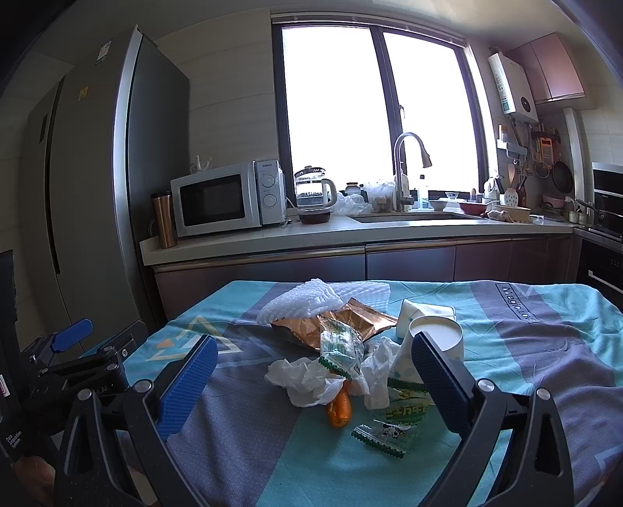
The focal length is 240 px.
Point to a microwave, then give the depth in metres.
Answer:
(226,199), 0.823 metres

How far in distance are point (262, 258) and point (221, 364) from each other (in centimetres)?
45.5

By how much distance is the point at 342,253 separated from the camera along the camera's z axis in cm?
71.2

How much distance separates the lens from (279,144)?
3.768 feet

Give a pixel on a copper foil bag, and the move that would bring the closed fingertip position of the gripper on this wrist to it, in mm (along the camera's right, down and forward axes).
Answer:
(368, 318), offset (73, 27, 177)

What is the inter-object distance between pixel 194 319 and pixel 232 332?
0.301 ft

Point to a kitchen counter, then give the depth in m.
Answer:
(351, 234), 0.699 m

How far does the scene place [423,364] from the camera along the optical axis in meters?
0.094

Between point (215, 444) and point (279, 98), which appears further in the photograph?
point (279, 98)

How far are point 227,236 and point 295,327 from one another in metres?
0.593

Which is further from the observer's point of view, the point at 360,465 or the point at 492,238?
the point at 492,238

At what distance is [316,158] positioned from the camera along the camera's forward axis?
126.9 centimetres

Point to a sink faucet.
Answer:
(398,173)

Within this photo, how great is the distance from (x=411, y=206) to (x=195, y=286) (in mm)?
1105

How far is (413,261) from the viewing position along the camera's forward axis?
728mm

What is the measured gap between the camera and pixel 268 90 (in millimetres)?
1017

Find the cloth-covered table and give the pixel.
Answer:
(545, 351)

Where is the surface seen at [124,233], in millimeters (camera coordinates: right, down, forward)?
(-611, -119, 589)

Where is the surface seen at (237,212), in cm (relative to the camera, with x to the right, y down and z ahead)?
(-27.9, -21.3, 83.3)

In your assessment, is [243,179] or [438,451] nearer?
[438,451]

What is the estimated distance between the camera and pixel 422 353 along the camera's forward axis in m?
0.097

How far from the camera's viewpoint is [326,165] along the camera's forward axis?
128.5 centimetres

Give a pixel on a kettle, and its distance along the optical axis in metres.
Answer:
(314, 193), 1.084 metres
